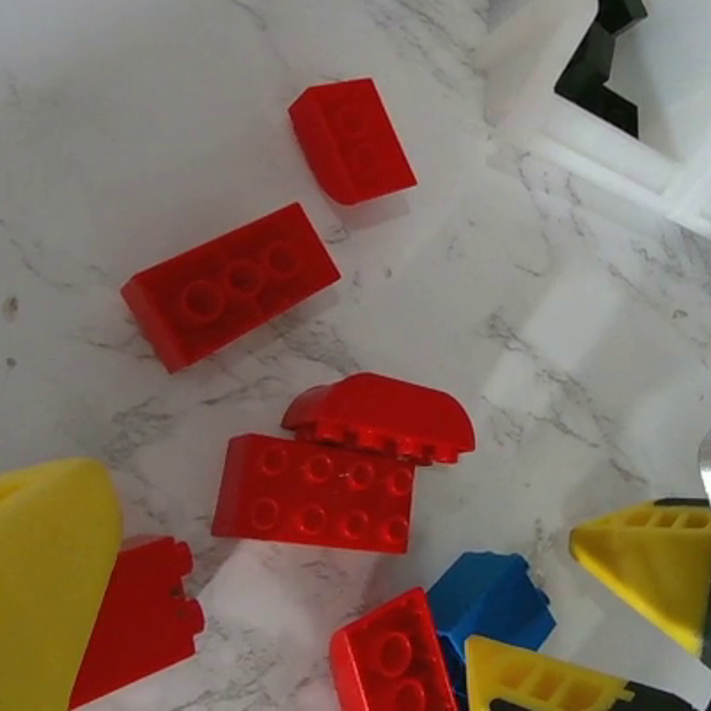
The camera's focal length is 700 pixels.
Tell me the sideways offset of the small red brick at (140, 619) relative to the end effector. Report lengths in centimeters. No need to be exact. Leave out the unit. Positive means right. -8
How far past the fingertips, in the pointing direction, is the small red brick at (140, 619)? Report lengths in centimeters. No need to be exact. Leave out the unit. 4
